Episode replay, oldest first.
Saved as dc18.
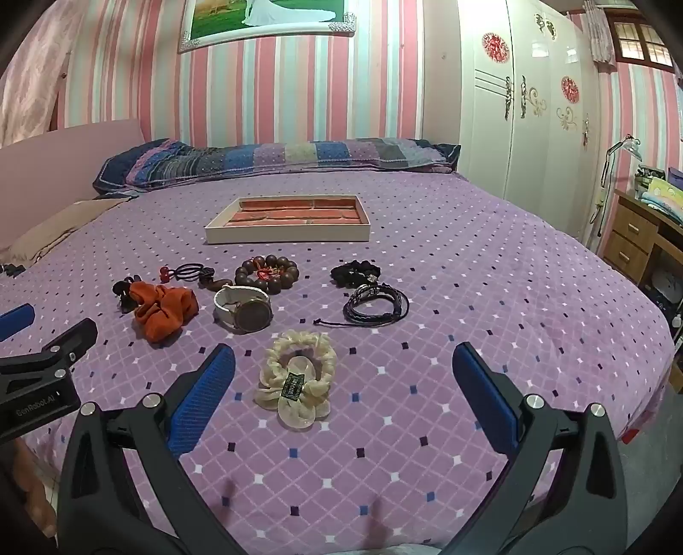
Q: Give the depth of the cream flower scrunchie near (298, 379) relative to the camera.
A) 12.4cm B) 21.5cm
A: B) 21.5cm
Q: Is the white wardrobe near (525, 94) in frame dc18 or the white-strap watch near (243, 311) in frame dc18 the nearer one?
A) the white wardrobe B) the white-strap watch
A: B) the white-strap watch
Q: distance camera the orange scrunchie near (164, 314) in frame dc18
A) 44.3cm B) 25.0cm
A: B) 25.0cm
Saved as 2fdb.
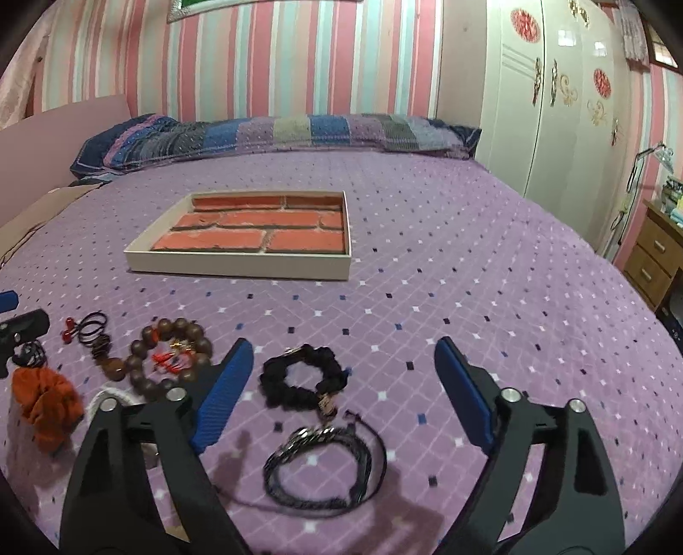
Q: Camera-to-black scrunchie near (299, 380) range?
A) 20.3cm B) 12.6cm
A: A) 20.3cm
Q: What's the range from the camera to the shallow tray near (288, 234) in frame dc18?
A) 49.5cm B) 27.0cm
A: A) 49.5cm
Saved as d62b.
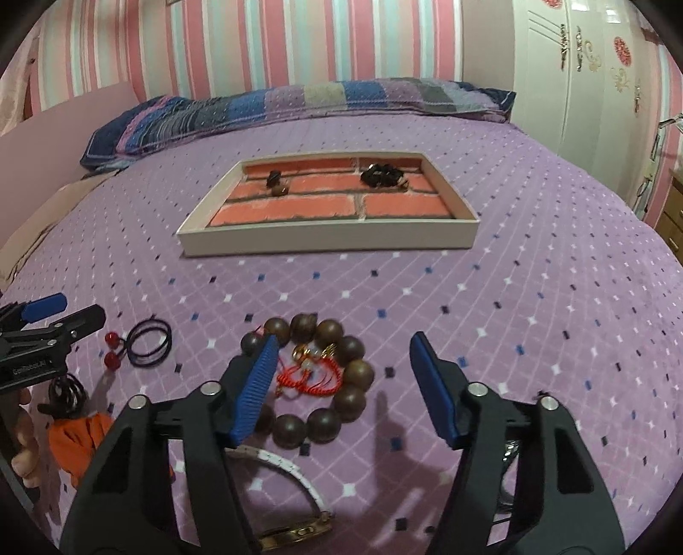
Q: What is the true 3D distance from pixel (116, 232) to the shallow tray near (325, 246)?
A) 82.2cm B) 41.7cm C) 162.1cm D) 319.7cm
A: B) 41.7cm
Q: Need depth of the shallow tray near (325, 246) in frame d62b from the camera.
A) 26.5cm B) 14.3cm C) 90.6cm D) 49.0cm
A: A) 26.5cm
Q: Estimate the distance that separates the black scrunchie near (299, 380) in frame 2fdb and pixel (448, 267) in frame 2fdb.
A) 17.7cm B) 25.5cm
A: B) 25.5cm
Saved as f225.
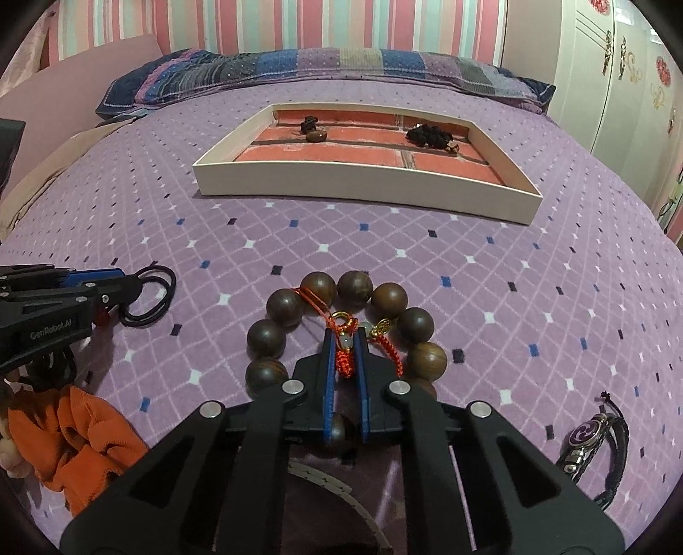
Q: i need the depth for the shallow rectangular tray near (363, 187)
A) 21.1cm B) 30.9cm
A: A) 21.1cm
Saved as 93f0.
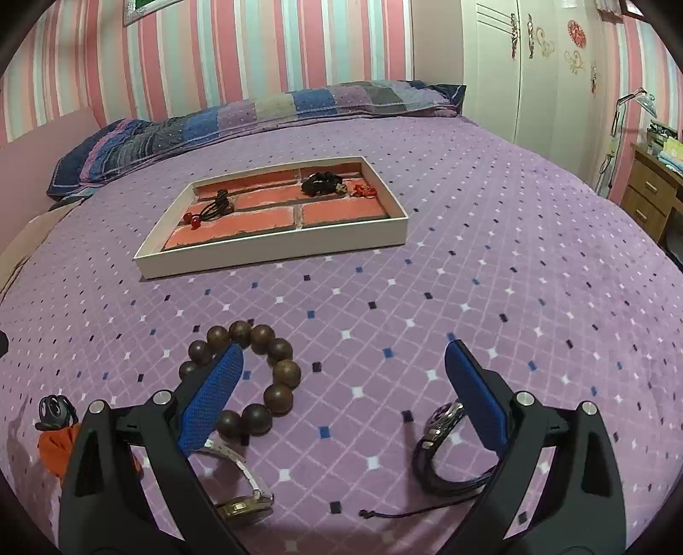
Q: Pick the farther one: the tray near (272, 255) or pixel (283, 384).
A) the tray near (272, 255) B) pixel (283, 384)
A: A) the tray near (272, 255)
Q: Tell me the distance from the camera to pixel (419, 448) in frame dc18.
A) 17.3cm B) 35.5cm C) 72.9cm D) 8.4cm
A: A) 17.3cm
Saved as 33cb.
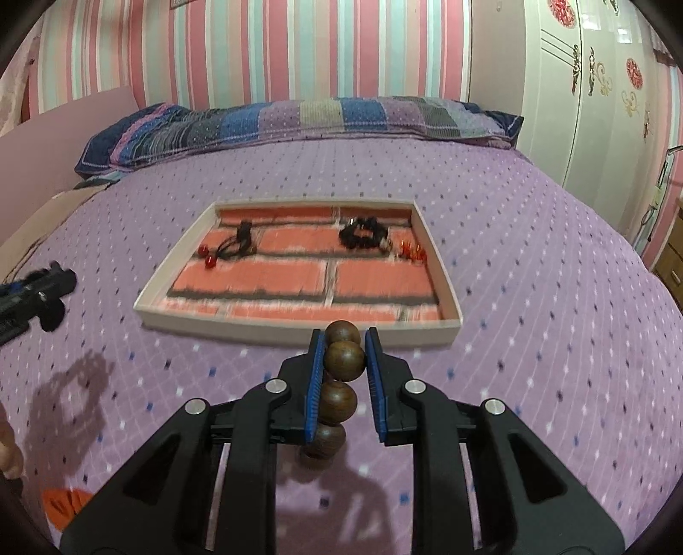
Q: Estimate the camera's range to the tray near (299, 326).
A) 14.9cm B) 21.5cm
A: B) 21.5cm
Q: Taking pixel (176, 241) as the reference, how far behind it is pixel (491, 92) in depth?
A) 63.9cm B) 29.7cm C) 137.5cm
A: A) 63.9cm
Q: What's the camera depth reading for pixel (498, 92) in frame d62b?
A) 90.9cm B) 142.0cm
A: A) 90.9cm
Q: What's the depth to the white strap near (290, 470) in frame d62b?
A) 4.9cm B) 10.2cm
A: B) 10.2cm
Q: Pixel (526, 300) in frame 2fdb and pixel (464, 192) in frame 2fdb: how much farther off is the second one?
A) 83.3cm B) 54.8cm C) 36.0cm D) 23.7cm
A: C) 36.0cm
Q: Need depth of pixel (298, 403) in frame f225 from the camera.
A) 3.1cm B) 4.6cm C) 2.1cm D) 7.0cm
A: D) 7.0cm
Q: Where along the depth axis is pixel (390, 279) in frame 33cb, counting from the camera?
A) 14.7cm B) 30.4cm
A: B) 30.4cm
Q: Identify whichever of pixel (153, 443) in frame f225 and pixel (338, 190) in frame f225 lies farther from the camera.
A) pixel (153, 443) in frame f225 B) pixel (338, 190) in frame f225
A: B) pixel (338, 190) in frame f225
